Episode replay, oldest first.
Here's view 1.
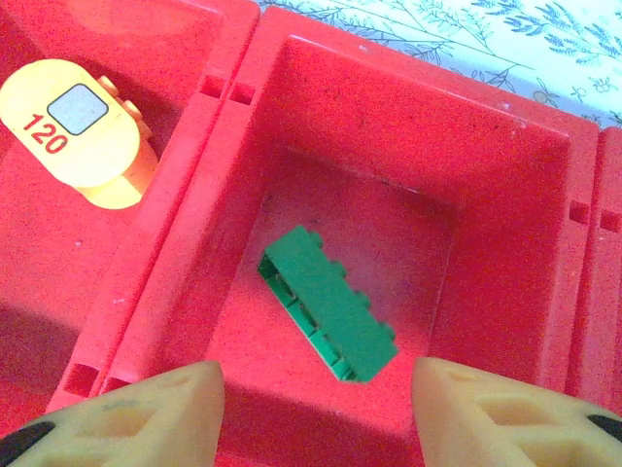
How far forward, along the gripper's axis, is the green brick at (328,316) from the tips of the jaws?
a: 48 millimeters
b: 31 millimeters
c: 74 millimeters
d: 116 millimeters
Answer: a
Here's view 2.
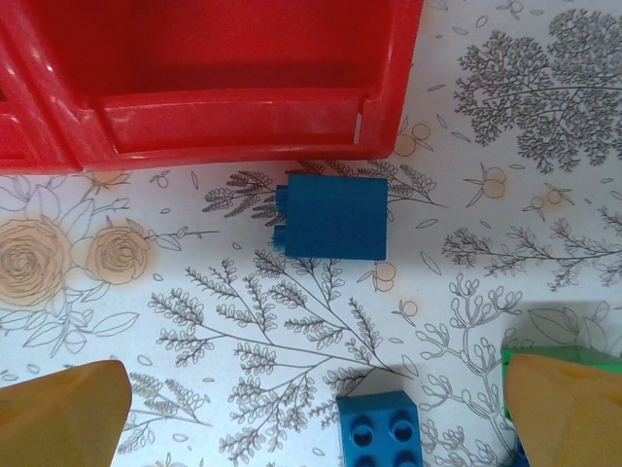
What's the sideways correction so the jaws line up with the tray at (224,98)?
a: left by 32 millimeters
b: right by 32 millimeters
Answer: a
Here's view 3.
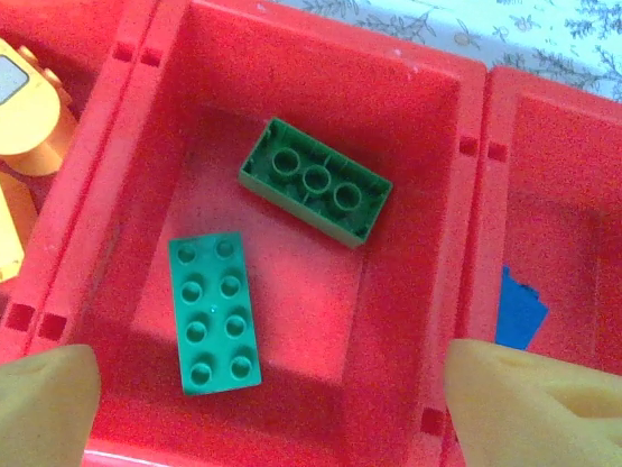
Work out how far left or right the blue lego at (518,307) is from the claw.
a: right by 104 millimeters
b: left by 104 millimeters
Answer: a
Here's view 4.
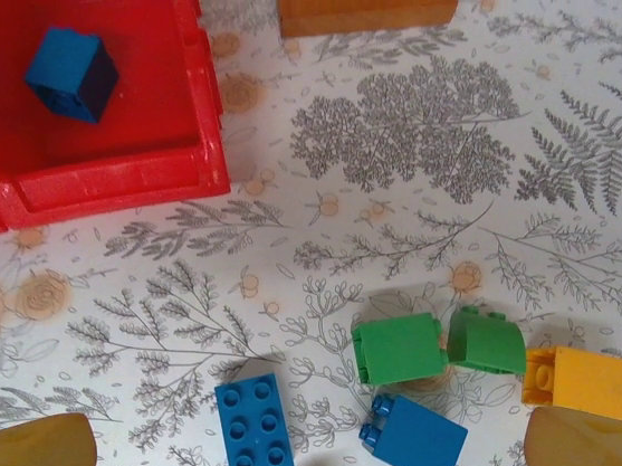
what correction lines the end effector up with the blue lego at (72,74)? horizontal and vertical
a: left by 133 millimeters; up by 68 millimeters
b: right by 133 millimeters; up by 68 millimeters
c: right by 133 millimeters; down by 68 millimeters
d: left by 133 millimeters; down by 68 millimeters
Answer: a
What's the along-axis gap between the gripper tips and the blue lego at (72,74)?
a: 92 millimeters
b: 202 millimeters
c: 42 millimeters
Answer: b
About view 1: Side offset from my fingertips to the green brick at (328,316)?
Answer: right by 5 millimeters
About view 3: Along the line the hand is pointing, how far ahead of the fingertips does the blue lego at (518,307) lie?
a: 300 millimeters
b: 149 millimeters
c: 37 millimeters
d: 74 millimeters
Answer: d
